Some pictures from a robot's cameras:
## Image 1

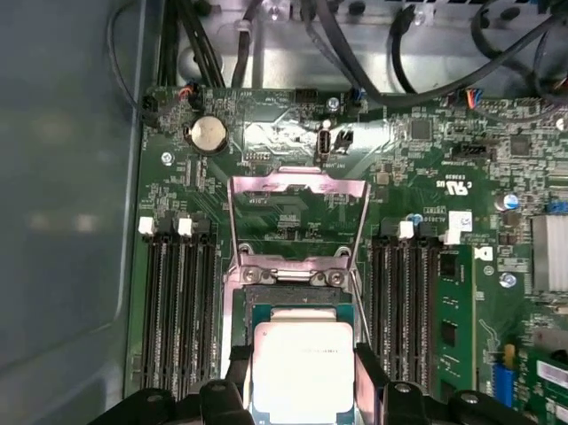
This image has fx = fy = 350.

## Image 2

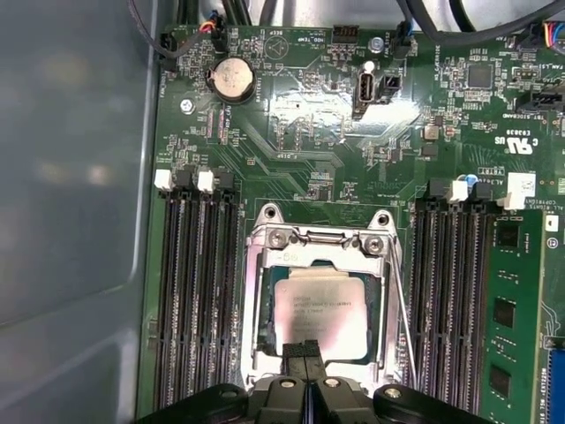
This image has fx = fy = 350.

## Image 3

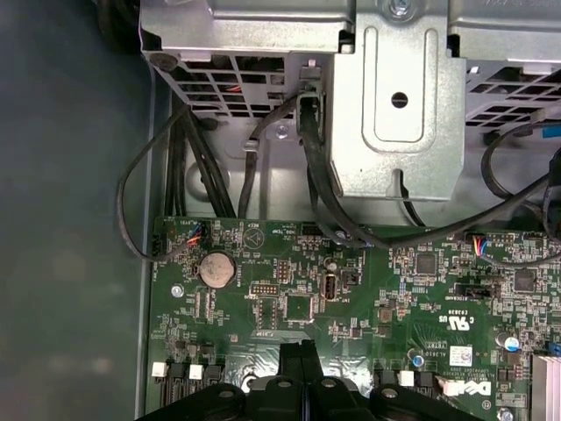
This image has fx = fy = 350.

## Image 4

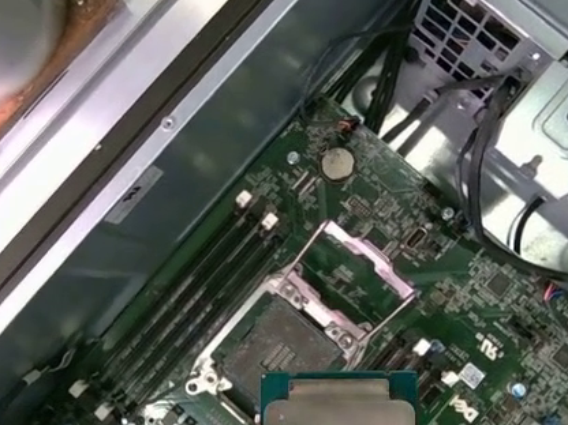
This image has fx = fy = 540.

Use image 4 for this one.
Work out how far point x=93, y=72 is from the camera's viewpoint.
14.9in.
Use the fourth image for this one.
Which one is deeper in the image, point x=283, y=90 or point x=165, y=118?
Point x=283, y=90.
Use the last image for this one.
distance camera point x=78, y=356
12.8in.
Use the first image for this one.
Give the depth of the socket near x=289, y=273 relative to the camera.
7.5in.
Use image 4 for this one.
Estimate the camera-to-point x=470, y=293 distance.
12.7in.
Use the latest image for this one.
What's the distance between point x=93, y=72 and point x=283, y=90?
6.3in.
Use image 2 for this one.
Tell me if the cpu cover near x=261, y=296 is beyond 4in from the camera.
Yes.
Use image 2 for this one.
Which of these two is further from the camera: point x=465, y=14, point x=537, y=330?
Point x=465, y=14.
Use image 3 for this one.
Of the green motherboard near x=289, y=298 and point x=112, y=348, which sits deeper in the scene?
The green motherboard near x=289, y=298.
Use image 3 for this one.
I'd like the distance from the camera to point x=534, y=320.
8.0in.
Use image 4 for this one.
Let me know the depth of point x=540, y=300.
12.6in.
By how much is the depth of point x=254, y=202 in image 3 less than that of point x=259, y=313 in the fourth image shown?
4.1in.
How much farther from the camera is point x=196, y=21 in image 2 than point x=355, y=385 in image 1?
2.1in.
